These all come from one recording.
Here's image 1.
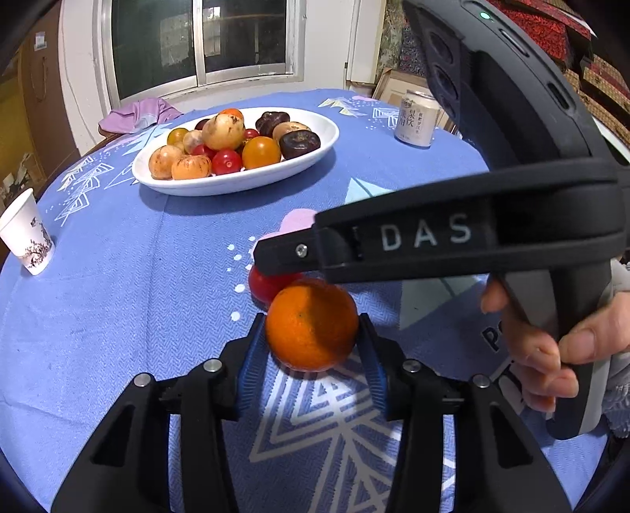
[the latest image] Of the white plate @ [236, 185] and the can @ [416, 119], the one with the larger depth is the can.
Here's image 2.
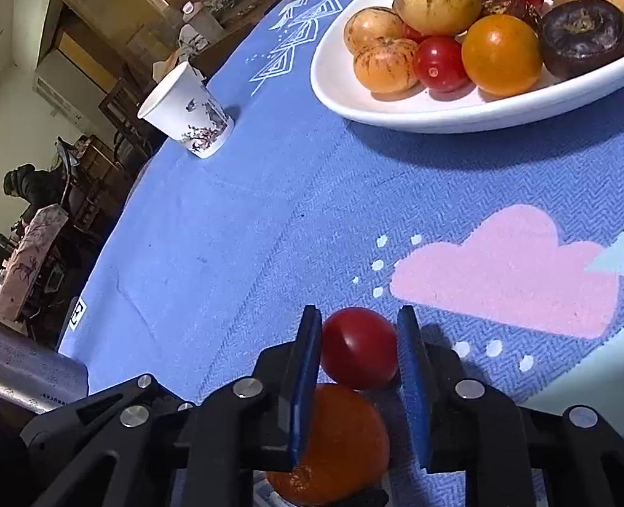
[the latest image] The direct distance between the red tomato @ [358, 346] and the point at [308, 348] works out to 2.5 centimetres.
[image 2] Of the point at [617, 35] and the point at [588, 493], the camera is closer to the point at [588, 493].
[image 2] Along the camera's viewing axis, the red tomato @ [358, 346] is 12.6 centimetres out.
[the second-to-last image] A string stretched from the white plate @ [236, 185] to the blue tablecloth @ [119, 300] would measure 13.4 centimetres.
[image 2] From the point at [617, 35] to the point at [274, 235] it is 20.6 centimetres.
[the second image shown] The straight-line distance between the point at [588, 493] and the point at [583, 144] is 13.4 centimetres.
